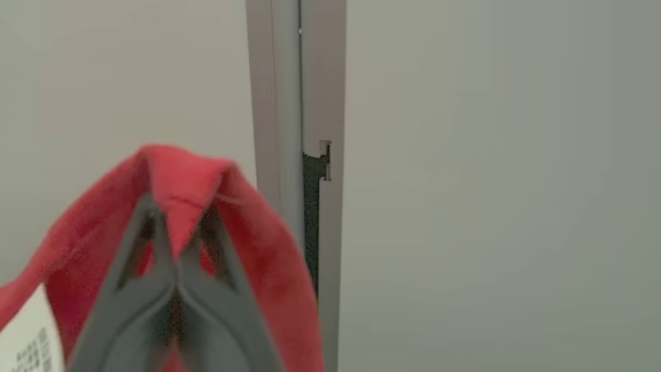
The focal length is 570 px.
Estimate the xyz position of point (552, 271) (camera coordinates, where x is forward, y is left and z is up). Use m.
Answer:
(0.448, -0.152, -0.060)

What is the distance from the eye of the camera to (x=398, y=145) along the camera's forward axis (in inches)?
16.54

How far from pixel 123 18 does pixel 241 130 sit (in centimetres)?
12.3

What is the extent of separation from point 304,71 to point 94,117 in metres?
0.174

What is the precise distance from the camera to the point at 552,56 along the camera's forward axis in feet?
1.271

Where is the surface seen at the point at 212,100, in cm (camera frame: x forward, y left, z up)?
(41.7, 8.8, 6.6)

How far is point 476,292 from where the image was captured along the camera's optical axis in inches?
18.17

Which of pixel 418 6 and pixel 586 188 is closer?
pixel 418 6

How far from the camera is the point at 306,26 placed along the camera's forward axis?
0.391 metres

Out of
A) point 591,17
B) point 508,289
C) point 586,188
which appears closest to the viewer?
point 591,17

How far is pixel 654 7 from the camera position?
372 millimetres

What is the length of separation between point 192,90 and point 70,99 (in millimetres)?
106

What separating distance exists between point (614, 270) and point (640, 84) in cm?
13.1

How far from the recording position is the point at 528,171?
16.50 inches

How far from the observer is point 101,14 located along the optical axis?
1.292ft

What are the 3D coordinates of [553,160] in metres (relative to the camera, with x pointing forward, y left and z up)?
(0.414, -0.142, 0.018)

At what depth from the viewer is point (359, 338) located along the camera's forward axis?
19.40 inches

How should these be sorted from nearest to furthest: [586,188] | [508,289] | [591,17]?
1. [591,17]
2. [586,188]
3. [508,289]

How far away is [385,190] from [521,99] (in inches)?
4.18

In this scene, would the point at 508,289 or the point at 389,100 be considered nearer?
the point at 389,100

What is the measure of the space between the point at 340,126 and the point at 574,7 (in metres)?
0.156

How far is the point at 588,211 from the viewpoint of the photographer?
1.401ft

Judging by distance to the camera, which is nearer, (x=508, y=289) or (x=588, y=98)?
(x=588, y=98)
